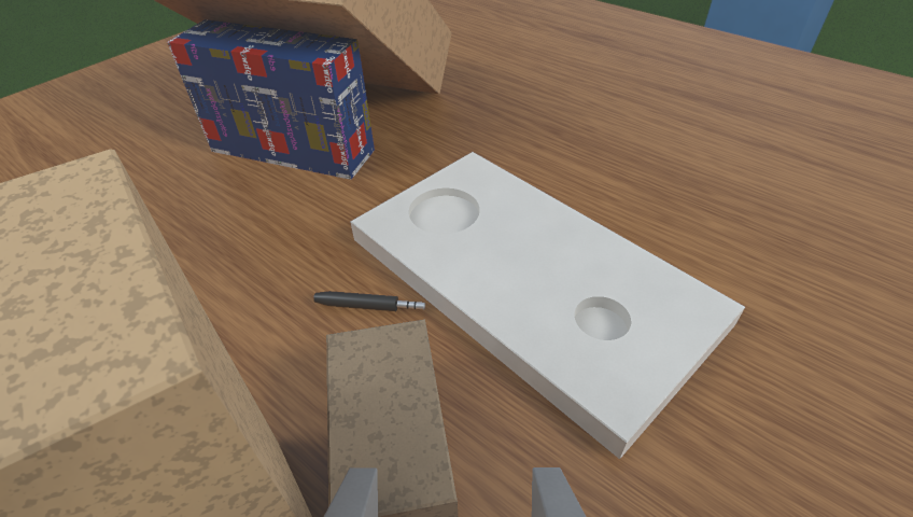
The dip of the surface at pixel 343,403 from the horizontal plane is 0°.
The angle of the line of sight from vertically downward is 45°.
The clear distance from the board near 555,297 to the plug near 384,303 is 0.4 cm.
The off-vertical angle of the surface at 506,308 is 90°.
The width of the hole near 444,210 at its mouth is 3.9 cm.
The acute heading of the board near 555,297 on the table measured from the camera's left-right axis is 47°.
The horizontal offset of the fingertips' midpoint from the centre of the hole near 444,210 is 17.7 cm.
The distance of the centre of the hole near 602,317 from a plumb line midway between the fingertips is 11.9 cm.
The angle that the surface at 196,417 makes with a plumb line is 0°.
